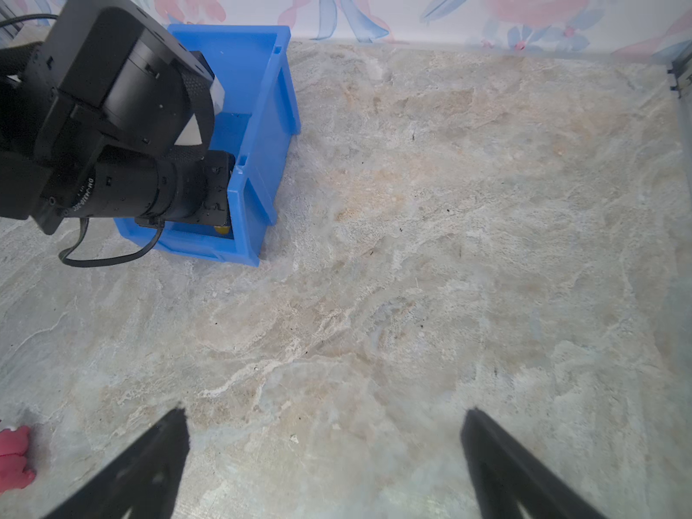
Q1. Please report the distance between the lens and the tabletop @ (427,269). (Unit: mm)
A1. 332mm

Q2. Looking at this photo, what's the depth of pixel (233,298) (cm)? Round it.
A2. 33cm

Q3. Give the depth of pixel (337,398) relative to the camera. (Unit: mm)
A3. 290mm

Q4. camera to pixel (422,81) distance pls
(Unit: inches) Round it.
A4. 17in

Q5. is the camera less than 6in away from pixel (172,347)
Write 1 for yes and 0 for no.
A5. 0

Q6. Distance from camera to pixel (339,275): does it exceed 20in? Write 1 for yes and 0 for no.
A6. 0

